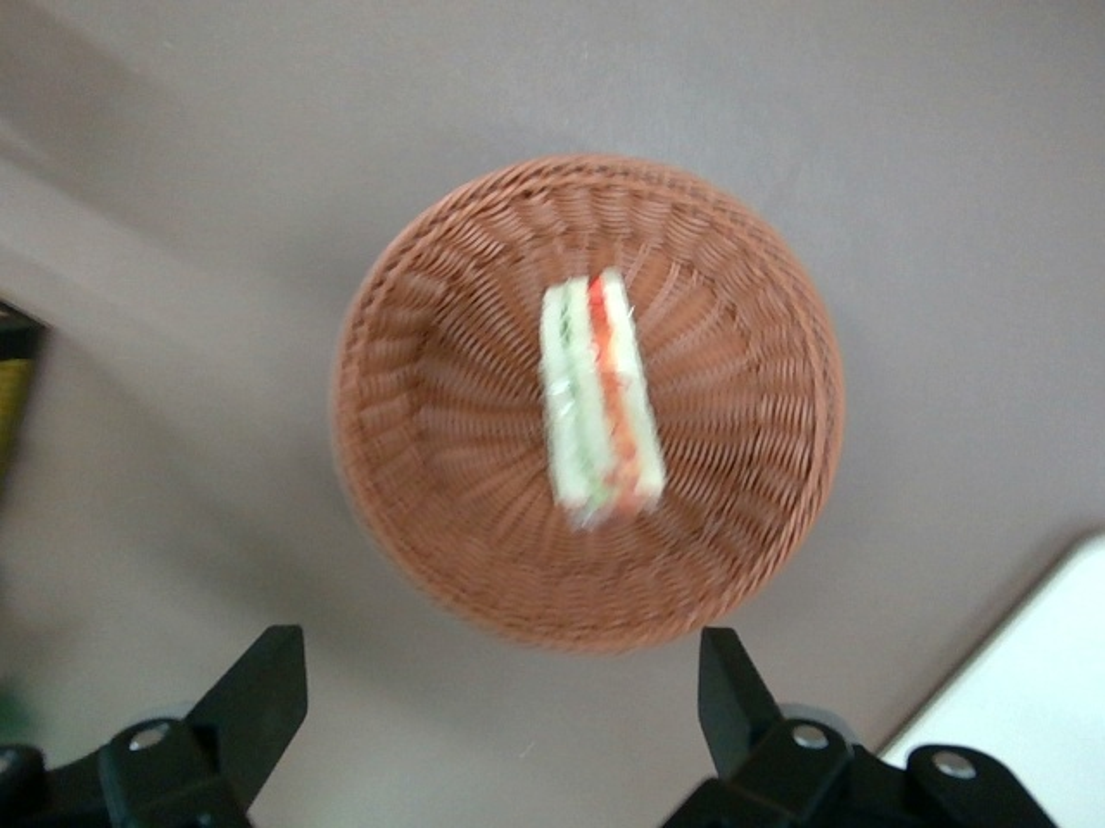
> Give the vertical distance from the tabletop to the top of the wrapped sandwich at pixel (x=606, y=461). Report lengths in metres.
0.135
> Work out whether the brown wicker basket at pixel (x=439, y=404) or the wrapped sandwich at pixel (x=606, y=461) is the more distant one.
brown wicker basket
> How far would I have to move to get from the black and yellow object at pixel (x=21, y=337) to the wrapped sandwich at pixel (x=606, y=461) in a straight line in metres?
0.411
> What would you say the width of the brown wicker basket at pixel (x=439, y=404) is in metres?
0.288
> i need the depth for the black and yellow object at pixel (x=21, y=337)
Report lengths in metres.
0.446
